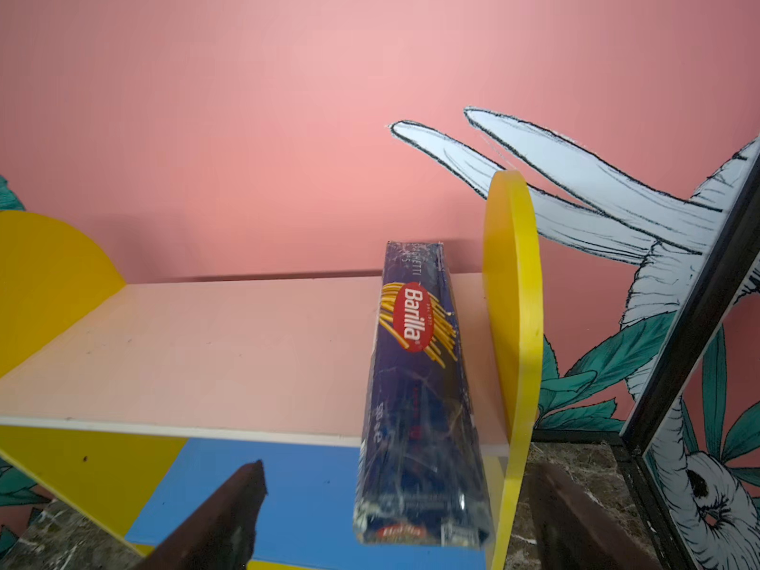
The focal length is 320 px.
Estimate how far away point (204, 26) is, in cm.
37.0
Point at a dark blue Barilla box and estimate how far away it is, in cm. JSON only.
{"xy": [415, 375], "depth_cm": 20.7}
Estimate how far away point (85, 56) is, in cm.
39.9
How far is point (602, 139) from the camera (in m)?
0.383
